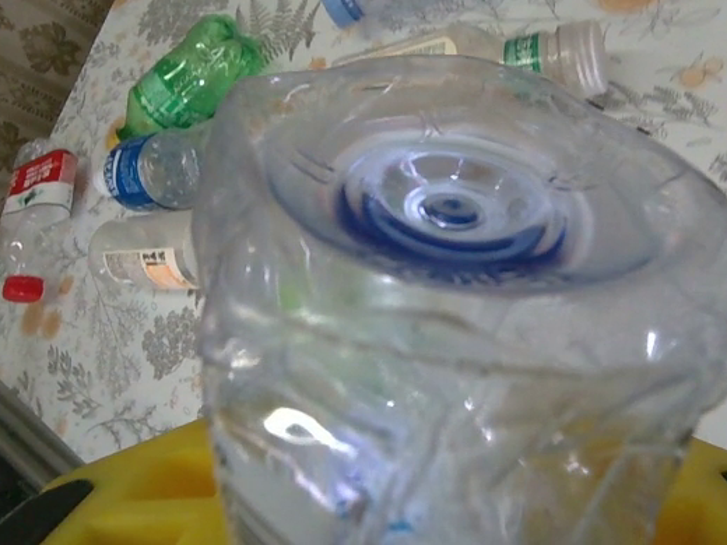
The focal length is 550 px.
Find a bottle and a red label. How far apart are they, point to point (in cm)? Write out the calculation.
Bottle: pixel (146, 252), depth ≈ 38.9 cm
Red label: pixel (55, 166), depth ≈ 54.9 cm
Gap in the image plane ≈ 18.3 cm
Depth gap = 54.9 − 38.9 = 16.0 cm
Total distance = √(gap in the image plane² + depth gap²) = √(18.3² + 16.0²) = 24.3 cm
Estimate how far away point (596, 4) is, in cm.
33.2
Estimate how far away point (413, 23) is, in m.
0.404
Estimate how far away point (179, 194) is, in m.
0.420
